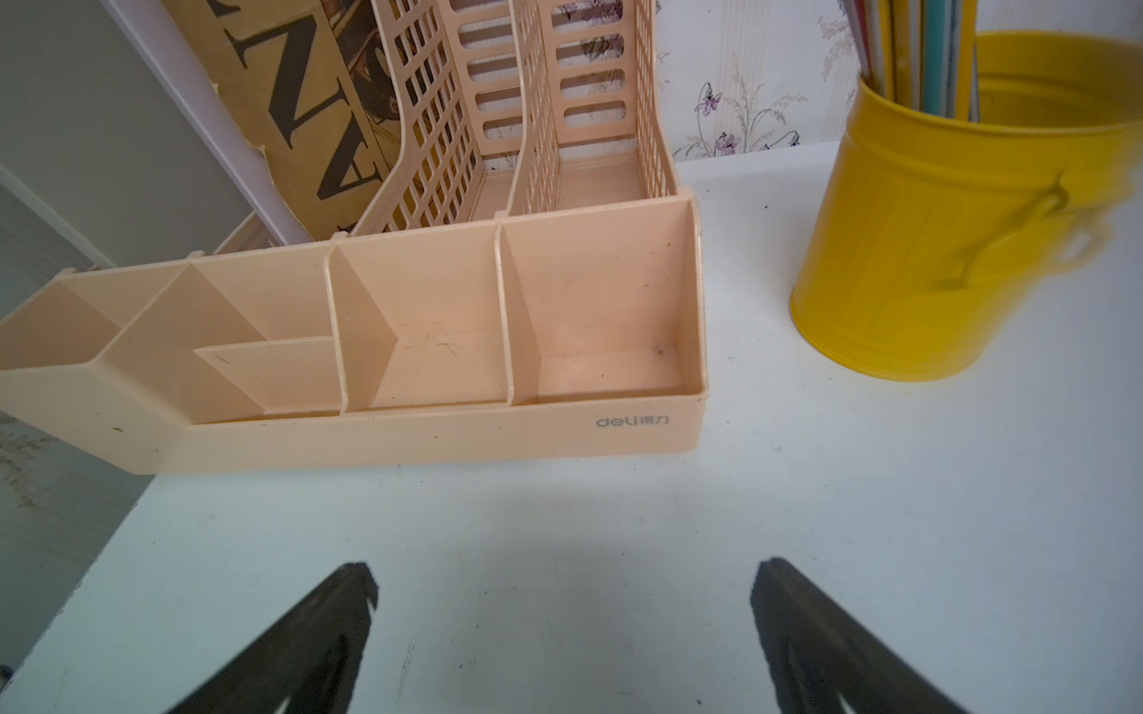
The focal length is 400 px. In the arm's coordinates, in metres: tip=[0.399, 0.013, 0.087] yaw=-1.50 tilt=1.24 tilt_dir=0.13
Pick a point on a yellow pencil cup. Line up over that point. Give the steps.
Yellow pencil cup: pixel (958, 206)
Spot straight below the gripper: (597, 647)
Offset right in the picture ≈ 0.145 m
Offset up in the picture ≈ 0.105 m
Picture right, in the arm's axes = (cos(yaw), sin(yaw)) = (cos(-1.50), sin(-1.50)) = (0.071, -0.997)
Picture up, in the arm's axes = (-sin(yaw), cos(yaw)) = (0.997, 0.071)
Move = offset right × picture right + offset up × picture up = 0.145 × (0.071, -0.997) + 0.105 × (0.997, 0.071) = (0.115, -0.137) m
Target = tip + move = (0.399, 0.013) + (0.115, -0.137) = (0.514, -0.124) m
Length of the move = √(0.115² + (-0.137)²) = 0.179 m
Lined up before moving (within 0.02 m)? 0.179 ≥ 0.02, so no
